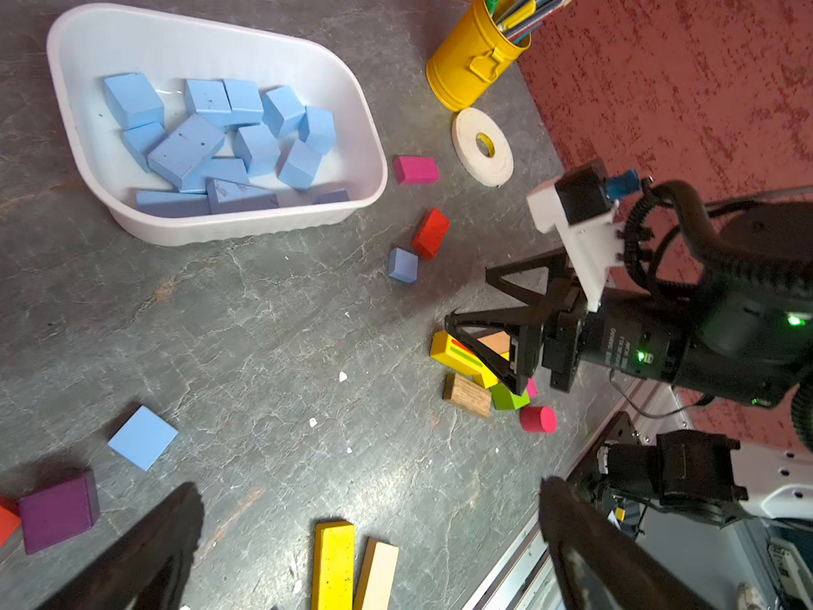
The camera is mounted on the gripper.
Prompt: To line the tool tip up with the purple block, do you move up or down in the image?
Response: down

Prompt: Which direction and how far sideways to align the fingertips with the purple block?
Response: 17.8 cm left

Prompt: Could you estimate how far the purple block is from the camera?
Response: approx. 19.4 cm

